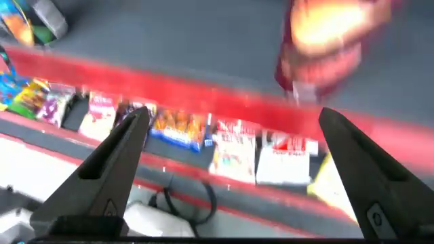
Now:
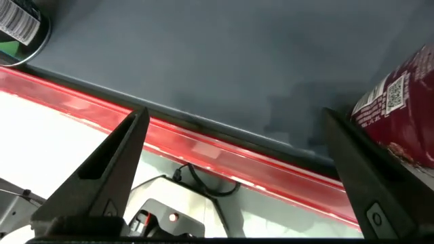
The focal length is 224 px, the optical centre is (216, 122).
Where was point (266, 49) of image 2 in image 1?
[228, 33]
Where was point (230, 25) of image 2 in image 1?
[205, 21]
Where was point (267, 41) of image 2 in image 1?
[229, 29]
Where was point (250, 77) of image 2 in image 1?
[219, 48]
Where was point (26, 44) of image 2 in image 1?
[54, 31]
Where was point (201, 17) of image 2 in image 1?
[185, 17]
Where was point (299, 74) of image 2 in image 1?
[250, 45]
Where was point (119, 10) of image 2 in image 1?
[126, 14]
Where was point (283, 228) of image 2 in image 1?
out of view
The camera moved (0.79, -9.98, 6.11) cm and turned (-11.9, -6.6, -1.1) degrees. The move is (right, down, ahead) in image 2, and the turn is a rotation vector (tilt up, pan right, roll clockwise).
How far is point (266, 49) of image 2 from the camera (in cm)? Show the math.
In image 1: (228, 33)
Lens distortion: small
Corrected for the turn = (228, 33) rotated by (11.9, 6.6, 1.1) degrees = (260, -28)
Disparity in y = -28 - 49 = -77 px
Pixels from centre = -28 - 122 = -150 px
Depth = (focal length · move down - pixels from centre · move ahead) / disparity = (224 · (-9.98) - (-150) · 6.11) / (-77) = (-2235.52 - (-916.5)) / (-77) = -1319.02 / (-77) = 17.1 cm
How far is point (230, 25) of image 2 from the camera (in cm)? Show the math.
In image 1: (205, 21)
Lens distortion: small
Corrected for the turn = (205, 21) rotated by (11.9, 6.6, 1.1) degrees = (234, -42)
Disparity in y = -42 - 25 = -67 px
Pixels from centre = -42 - 122 = -164 px
Depth = (focal length · move down - pixels from centre · move ahead) / disparity = (224 · (-9.98) - (-164) · 6.11) / (-67) = (-2235.52 - (-1002.04)) / (-67) = -1233.48 / (-67) = 18.4 cm
